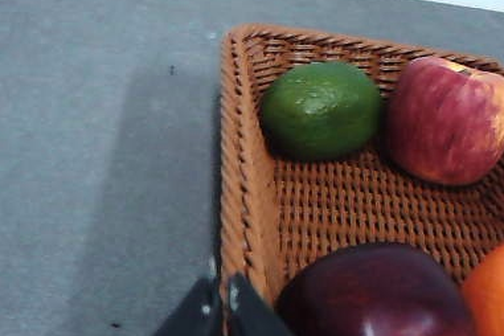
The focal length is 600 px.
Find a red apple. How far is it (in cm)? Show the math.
Location: (453, 113)
Endpoints: (432, 182), (465, 66)
Apparent span = √((465 − 432)² + (182 − 66)²) = 121 px
Actual span ≈ 6.8 cm
Distance from the camera = focal length × actual span / apparent span = 600 × 6.8 / 121 = 33.7 cm
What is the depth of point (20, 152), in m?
0.349
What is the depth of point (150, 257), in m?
0.293
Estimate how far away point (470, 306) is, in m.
0.229
